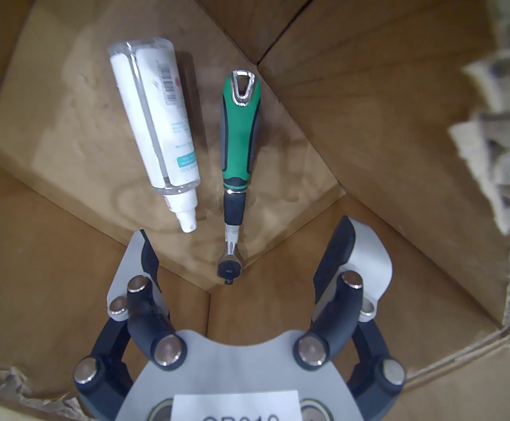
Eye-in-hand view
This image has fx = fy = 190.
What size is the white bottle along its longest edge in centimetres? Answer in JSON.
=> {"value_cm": 11.9}
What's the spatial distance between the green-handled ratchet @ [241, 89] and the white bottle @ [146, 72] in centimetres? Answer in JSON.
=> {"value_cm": 6.0}
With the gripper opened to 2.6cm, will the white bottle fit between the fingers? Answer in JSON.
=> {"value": false}
